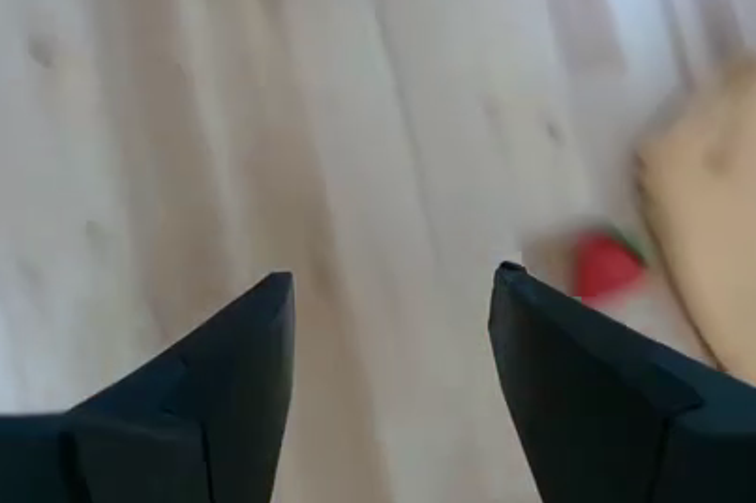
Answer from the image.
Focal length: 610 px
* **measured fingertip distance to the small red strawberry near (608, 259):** 19.8 centimeters
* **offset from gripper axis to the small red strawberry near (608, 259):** right by 11.3 centimeters / down by 6.6 centimeters
